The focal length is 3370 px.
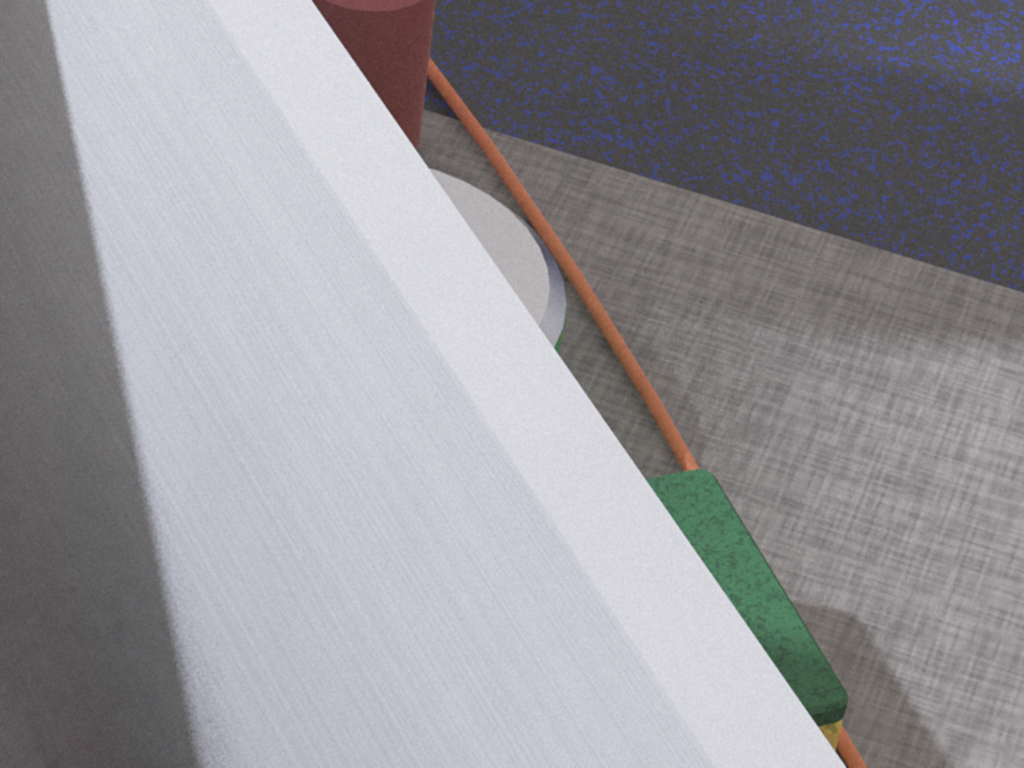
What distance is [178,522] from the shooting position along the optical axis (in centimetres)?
52.7

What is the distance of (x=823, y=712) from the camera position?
2.084ft

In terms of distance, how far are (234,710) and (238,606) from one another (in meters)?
0.02

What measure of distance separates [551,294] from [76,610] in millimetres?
156

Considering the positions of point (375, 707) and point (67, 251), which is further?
point (67, 251)

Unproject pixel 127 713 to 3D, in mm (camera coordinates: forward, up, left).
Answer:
(579, -57, 66)

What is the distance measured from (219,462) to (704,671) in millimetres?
142

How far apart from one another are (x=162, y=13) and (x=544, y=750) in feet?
0.43

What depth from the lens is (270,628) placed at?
49.7cm

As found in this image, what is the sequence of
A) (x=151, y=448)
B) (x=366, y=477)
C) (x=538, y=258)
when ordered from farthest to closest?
(x=538, y=258) → (x=151, y=448) → (x=366, y=477)

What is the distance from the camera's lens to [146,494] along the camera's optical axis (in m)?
0.54

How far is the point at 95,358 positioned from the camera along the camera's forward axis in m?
0.55

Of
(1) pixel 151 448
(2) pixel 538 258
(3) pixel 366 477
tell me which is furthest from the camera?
(2) pixel 538 258

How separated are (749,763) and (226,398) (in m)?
0.15

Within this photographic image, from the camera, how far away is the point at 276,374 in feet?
1.54

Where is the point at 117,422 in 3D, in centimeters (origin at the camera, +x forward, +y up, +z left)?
(54.6, -0.6, 6.4)

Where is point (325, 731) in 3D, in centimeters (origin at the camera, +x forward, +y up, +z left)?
(48.5, -5.0, 2.7)

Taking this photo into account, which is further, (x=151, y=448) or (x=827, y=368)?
(x=827, y=368)

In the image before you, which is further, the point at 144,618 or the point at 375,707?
the point at 144,618

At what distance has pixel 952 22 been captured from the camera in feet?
2.83

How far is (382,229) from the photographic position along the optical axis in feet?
1.41

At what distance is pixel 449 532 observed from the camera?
423mm

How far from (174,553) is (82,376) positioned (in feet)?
0.14
